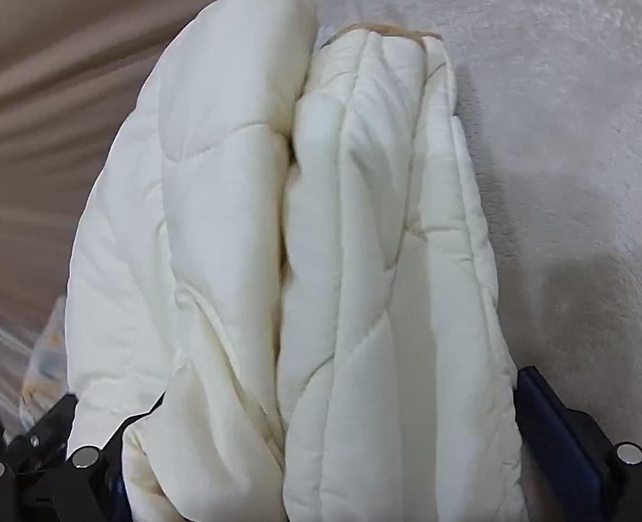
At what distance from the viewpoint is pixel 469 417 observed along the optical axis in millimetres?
76

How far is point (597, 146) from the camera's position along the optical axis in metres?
0.097

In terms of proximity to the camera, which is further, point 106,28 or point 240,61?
point 106,28

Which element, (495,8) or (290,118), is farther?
(495,8)

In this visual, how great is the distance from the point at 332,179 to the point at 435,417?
0.062m

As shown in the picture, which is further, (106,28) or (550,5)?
(106,28)

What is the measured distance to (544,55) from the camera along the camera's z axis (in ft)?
0.414

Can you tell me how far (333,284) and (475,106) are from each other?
0.378 ft

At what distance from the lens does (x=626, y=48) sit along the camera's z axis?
3.72 inches

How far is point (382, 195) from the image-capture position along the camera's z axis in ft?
0.318

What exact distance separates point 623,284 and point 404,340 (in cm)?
6.3

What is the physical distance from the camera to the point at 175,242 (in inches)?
4.17

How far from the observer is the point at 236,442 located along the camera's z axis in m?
0.077

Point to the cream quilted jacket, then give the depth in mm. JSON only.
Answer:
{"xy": [296, 251], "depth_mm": 91}

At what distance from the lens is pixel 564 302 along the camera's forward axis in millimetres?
92

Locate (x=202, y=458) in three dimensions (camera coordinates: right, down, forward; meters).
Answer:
(-0.027, 0.042, 0.072)

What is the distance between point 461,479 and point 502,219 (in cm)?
8.5

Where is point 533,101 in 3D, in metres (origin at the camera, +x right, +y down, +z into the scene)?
(0.083, -0.064, 0.125)
